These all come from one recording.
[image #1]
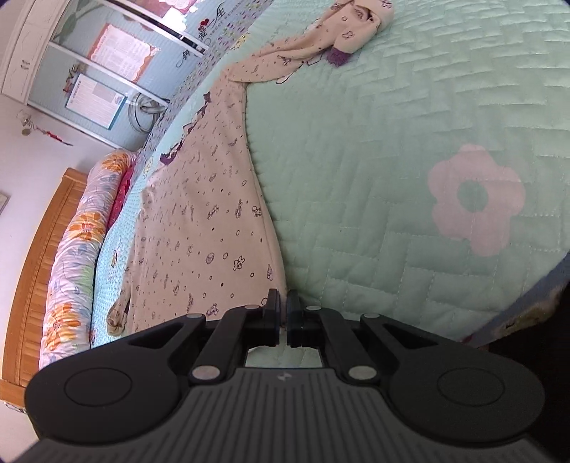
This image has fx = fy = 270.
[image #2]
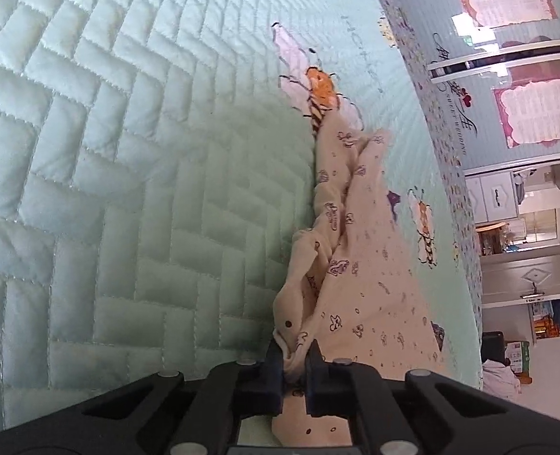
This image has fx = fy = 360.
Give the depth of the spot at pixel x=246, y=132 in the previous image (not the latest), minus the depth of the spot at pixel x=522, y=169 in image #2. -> -179.6 centimetres
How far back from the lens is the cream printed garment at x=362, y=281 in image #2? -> 21.2 centimetres
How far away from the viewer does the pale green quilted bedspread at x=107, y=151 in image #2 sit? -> 11.9 centimetres
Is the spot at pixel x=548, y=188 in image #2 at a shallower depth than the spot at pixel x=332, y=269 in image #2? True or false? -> false
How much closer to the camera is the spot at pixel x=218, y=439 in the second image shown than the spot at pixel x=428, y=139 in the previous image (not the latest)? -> 6.7 centimetres
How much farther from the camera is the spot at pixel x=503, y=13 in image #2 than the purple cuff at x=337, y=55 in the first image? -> 144.9 centimetres
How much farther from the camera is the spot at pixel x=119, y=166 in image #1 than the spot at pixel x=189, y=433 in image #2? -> 134.8 centimetres
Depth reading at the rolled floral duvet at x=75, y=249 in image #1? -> 95.1 centimetres
